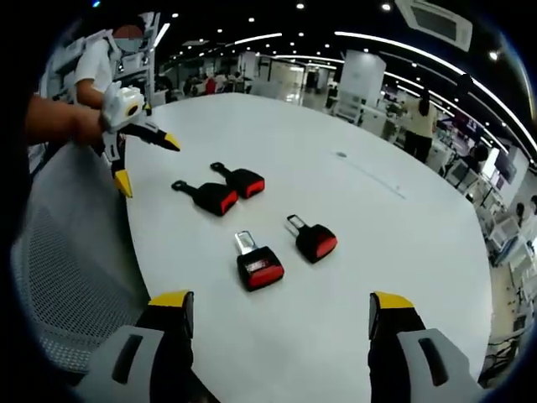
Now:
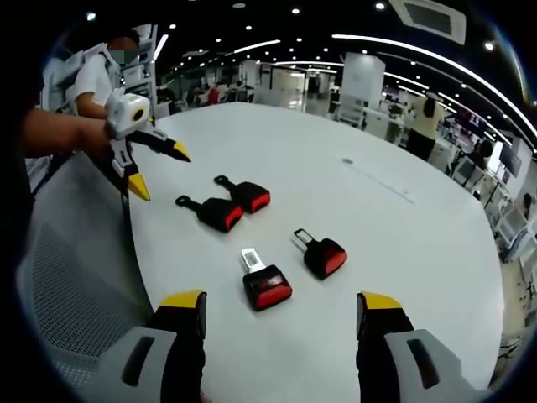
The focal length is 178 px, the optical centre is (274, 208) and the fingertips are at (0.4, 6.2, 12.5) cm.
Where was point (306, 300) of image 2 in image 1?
[297, 282]
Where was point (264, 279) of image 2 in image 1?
[257, 260]
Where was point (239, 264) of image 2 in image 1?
[233, 246]
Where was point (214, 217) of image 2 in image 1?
[209, 201]
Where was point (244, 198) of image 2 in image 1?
[239, 184]
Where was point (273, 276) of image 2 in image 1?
[266, 257]
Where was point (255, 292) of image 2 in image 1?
[248, 272]
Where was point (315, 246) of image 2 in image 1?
[307, 231]
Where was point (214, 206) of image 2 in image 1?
[210, 191]
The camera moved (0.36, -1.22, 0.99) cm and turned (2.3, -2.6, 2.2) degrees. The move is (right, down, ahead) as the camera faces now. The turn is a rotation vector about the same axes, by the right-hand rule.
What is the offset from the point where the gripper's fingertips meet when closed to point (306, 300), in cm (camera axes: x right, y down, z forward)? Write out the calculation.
Match in image 1: (297, 282)
Lens distortion: too large to triangulate
Depth: about 20.8 cm
Right of the camera: about 4.3 cm
Down from the camera: about 12.0 cm
From the fingertips = (right, down, depth) - fingertips = (4.3, 12.0, 20.8) - (0.4, 6.2, 12.5) = (3.9, 5.8, 8.3) cm
Between the fingers? no
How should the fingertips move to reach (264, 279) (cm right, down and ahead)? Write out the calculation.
Match in image 1: (257, 260)
Lens distortion: too large to triangulate
Depth: about 20.2 cm
Right of the camera: about -1.2 cm
Down from the camera: about 8.6 cm
From the fingertips = (right, down, depth) - fingertips = (-1.2, 8.6, 20.2) - (0.4, 6.2, 12.5) = (-1.6, 2.4, 7.7) cm
Between the fingers? no
